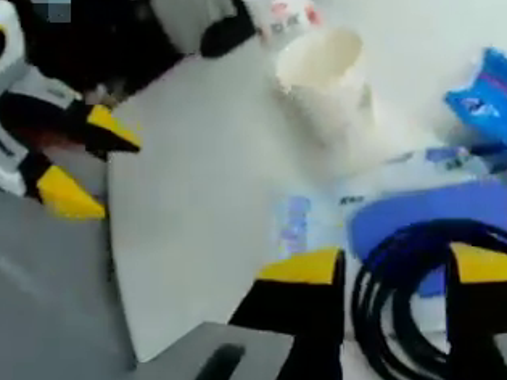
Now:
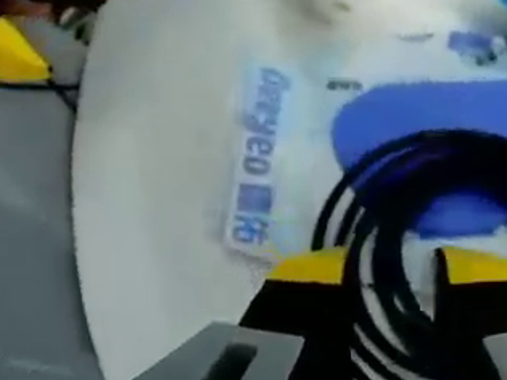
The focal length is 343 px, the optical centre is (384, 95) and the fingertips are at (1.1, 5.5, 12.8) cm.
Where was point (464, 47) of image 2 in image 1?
[437, 158]
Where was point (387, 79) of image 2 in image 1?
[383, 191]
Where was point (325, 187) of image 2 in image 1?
[350, 274]
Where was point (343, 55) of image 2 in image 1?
[347, 176]
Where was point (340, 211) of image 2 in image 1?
[362, 289]
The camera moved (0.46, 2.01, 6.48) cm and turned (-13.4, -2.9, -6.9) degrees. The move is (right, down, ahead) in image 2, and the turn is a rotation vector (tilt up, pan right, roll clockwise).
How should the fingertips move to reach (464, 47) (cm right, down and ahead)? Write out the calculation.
Match in image 1: (437, 158)
Lens distortion: too large to triangulate
Estimated depth ≈ 18.2 cm
Right of the camera = (x - centre x) × depth / focal length = (464 - 384) × 18.2 / 343 = 4.2 cm
Down from the camera = (y - centre y) × depth / focal length = (47 - 95) × 18.2 / 343 = -2.5 cm
From the fingertips = (right, down, depth) - fingertips = (4.2, -2.5, 18.2) - (1.1, 5.5, 12.8) = (3.1, -8.0, 5.4) cm
Between the fingers? no
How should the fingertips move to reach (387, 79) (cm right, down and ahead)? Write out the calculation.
Match in image 1: (383, 191)
Lens distortion: too large to triangulate
Estimated depth ≈ 17.6 cm
Right of the camera = (x - centre x) × depth / focal length = (387 - 384) × 17.6 / 343 = 0.2 cm
Down from the camera = (y - centre y) × depth / focal length = (79 - 95) × 17.6 / 343 = -0.8 cm
From the fingertips = (right, down, depth) - fingertips = (0.2, -0.8, 17.6) - (1.1, 5.5, 12.8) = (-0.9, -6.3, 4.8) cm
Between the fingers? no
